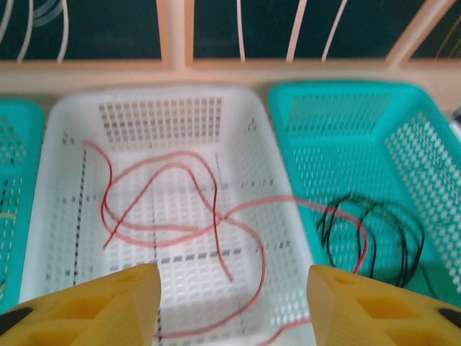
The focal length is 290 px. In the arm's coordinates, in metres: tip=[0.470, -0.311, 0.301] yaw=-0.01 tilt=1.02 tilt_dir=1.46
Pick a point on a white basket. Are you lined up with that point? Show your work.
White basket: pixel (220, 122)
Going straight down, the gripper lands at: (193, 327)
Error right in the picture ≈ 0.018 m
Error up in the picture ≈ 0.268 m
Picture right, in the arm's axes = (cos(yaw), sin(yaw)) = (cos(-0.01), sin(-0.01)) = (1.000, -0.010)
Picture up, in the arm's axes = (-sin(yaw), cos(yaw)) = (0.010, 1.000)
Move = error right · picture right + error up · picture up = 0.018 · (1.000, -0.010) + 0.268 · (0.010, 1.000) = (0.021, 0.268) m
New position = tip + move = (0.470, -0.311) + (0.021, 0.268) = (0.491, -0.043) m
Length of the move = √(0.021² + 0.268²) = 0.269 m
Lined up (within 0.02 m)? 0.269 ≥ 0.02, so no
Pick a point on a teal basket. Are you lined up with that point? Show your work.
Teal basket: pixel (21, 117)
Going straight down, the gripper lands at: (193, 327)
Error right in the picture ≈ -0.227 m
Error up in the picture ≈ 0.218 m
Picture right, in the arm's axes = (cos(yaw), sin(yaw)) = (cos(-0.01), sin(-0.01)) = (1.000, -0.010)
Picture up, in the arm's axes = (-sin(yaw), cos(yaw)) = (0.010, 1.000)
Move = error right · picture right + error up · picture up = -0.227 · (1.000, -0.010) + 0.218 · (0.010, 1.000) = (-0.225, 0.220) m
New position = tip + move = (0.470, -0.311) + (-0.225, 0.220) = (0.245, -0.091) m
Length of the move = √((-0.225)² + 0.220²) = 0.315 m
Lined up (within 0.02 m)? 0.315 ≥ 0.02, so no
